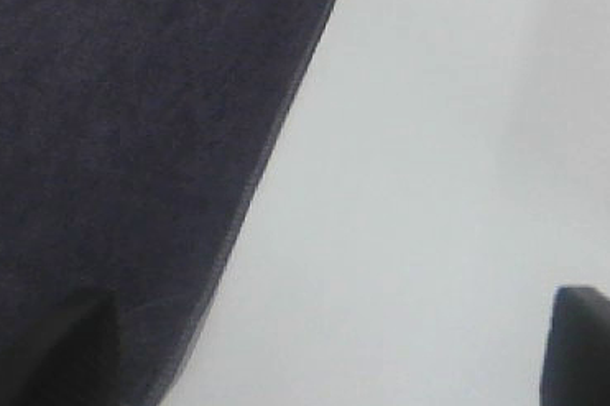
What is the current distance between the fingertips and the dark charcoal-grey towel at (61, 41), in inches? 15.8 inches.
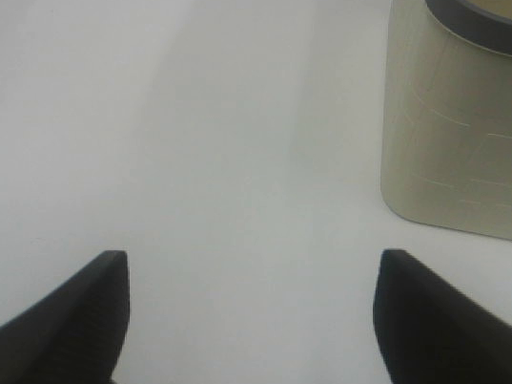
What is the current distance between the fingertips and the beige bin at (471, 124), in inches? 9.4 inches.
